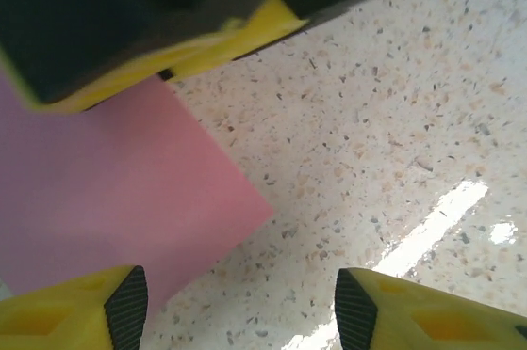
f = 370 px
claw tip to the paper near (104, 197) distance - 68 mm
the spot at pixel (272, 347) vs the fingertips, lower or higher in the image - lower
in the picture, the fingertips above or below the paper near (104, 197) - below
